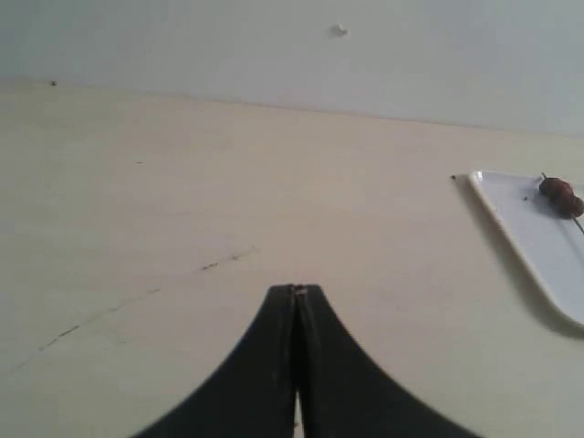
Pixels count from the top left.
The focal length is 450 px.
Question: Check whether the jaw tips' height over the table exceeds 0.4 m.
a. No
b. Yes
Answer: a

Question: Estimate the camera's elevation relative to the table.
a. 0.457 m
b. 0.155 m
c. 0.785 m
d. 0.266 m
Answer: d

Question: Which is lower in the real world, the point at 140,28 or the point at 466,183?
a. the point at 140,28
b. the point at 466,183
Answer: b

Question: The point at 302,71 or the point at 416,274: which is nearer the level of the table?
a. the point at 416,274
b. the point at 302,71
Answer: a

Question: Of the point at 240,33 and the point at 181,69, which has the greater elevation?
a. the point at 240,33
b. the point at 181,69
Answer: a

